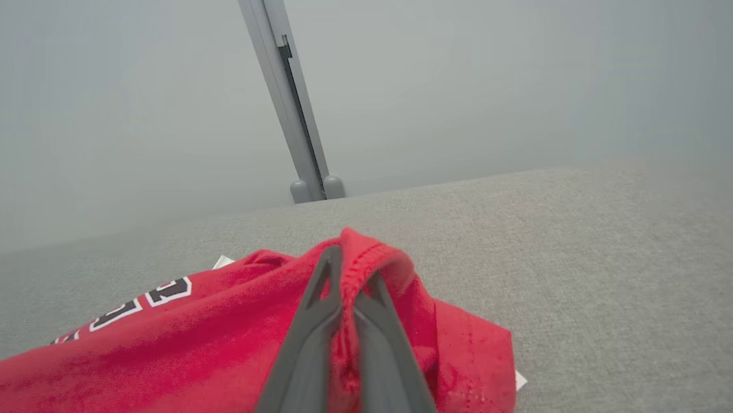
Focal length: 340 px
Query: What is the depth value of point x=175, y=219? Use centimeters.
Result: about 77 centimeters
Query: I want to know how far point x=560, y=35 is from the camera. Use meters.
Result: about 0.55 meters
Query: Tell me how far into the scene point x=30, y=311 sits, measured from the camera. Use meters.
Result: about 0.29 meters
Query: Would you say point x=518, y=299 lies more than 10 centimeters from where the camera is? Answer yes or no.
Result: yes
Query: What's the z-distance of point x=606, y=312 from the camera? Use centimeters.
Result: about 20 centimeters
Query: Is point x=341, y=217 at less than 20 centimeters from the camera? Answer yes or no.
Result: no
